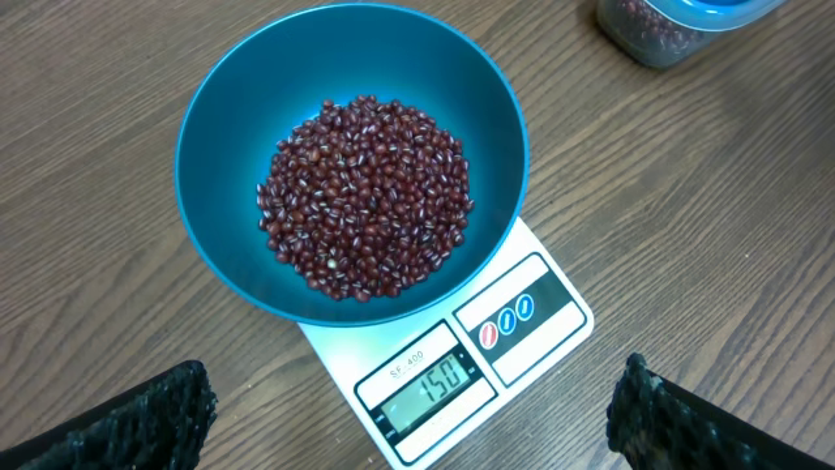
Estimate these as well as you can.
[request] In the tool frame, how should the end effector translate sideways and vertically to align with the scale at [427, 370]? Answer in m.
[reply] right: 0.006 meters; down: 0.112 meters
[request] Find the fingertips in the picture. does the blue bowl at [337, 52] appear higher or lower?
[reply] higher
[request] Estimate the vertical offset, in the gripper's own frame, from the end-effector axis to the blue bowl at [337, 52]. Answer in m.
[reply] up: 0.060 meters
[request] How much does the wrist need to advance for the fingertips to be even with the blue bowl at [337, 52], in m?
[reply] 0.196 meters
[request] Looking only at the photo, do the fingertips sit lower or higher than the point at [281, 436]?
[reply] higher
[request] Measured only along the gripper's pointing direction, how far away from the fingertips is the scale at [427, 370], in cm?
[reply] 12.2 centimeters
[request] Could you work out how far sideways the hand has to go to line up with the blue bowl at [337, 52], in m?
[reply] left: 0.047 meters
